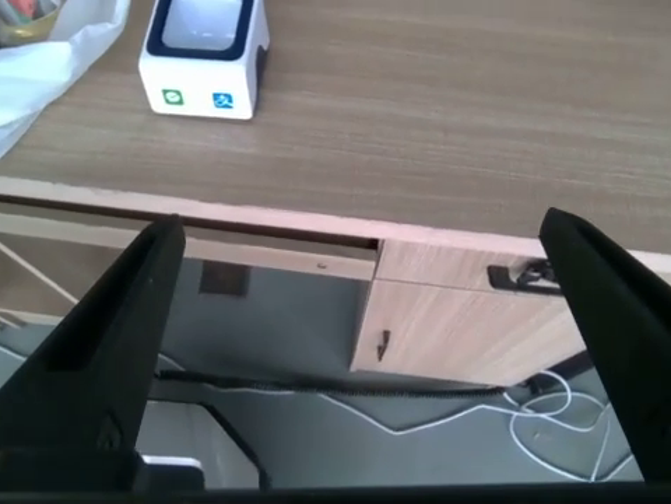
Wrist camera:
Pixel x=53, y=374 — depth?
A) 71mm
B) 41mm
A
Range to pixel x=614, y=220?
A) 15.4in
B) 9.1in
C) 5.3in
A
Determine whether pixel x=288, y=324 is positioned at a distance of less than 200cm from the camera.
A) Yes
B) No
A
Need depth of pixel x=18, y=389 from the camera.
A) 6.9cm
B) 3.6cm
A
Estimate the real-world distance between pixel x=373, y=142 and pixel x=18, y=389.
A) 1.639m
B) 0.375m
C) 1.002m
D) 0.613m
B
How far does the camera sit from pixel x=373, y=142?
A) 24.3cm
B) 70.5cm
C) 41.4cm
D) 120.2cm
C
